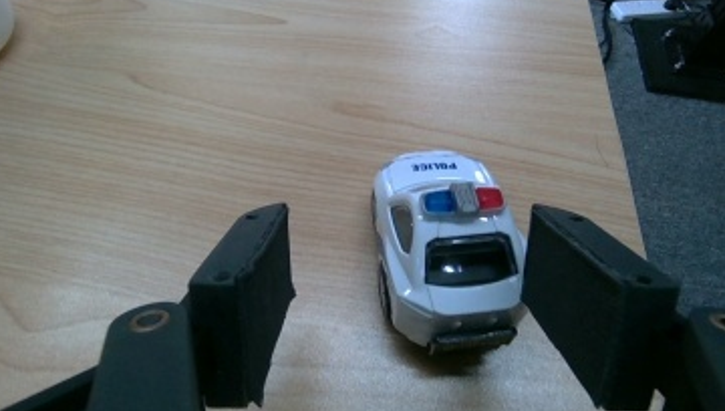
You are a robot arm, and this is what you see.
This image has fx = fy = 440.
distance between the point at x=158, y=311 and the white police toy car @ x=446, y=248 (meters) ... 0.069
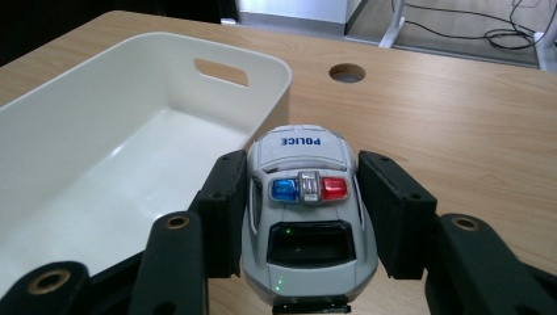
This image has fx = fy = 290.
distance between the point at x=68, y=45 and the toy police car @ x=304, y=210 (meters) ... 0.622
